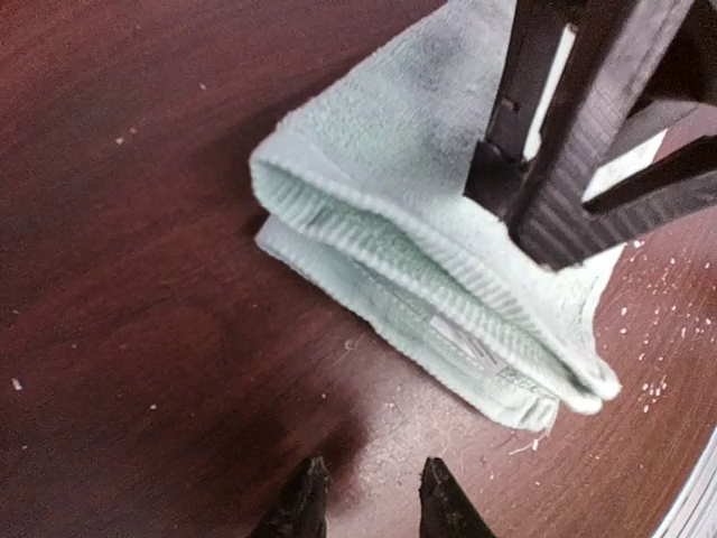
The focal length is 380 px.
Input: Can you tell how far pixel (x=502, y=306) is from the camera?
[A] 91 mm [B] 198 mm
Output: A
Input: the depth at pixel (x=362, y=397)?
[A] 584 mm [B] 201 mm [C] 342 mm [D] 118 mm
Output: D
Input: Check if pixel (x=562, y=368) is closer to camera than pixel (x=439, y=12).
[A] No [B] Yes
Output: B
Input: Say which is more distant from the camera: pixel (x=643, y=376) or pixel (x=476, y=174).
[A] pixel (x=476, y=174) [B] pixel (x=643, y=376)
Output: B
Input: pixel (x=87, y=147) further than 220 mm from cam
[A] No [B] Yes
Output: A
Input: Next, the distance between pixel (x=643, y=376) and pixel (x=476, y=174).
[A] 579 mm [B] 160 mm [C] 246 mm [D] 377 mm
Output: B
